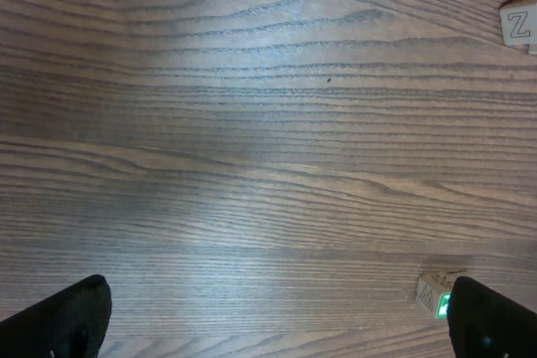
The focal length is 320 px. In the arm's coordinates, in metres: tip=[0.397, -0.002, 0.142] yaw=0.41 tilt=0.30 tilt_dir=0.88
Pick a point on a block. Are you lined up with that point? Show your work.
Block: at (535, 19)
Going straight down, the gripper lands at: (218, 162)
Gap right in the image ≈ 0.225 m
Gap up in the image ≈ 0.101 m
Image right, in the arm's axes = (cos(yaw), sin(yaw)) = (cos(0.41), sin(0.41)) = (0.917, 0.399)
Image up, in the arm's axes = (-sin(yaw), cos(yaw)) = (-0.399, 0.917)
Move = gap right × image right + gap up × image up = 0.225 × (0.917, 0.399) + 0.101 × (-0.399, 0.917) = (0.166, 0.182) m
Target = tip + move = (0.397, -0.002) + (0.166, 0.182) = (0.563, 0.180) m
Distance to move = √(0.166² + 0.182²) = 0.246 m
Lined up (within 0.02 m)? 0.246 ≥ 0.02, so no
